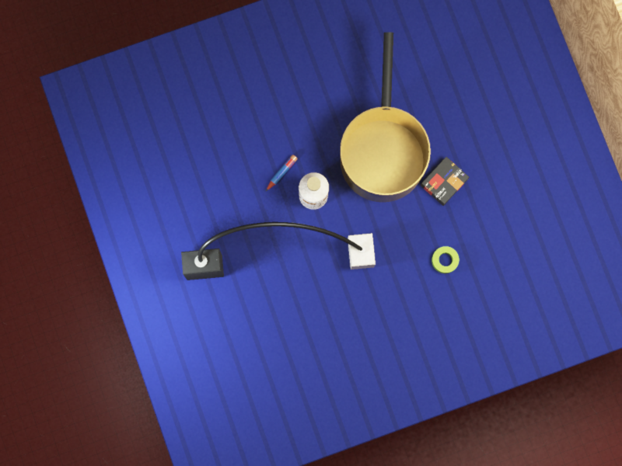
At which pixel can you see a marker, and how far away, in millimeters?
[282,172], 3181 millimeters

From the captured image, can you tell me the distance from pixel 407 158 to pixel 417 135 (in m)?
0.060

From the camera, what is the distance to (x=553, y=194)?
3.194 meters

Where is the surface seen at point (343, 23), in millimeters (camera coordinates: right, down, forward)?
(75, -489, 3250)

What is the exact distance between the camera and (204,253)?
3047mm

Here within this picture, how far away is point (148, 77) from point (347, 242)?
614mm

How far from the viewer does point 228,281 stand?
315.9cm

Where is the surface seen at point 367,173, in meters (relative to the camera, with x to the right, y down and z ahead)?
(0.129, -0.136, 3.194)

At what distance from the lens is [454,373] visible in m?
3.132

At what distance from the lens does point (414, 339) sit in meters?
3.143

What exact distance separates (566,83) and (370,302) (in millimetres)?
687

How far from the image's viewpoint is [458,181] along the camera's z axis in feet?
10.390

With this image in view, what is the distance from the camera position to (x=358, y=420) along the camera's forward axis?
3.115 m

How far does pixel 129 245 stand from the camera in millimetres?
3170

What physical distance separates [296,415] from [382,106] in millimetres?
717
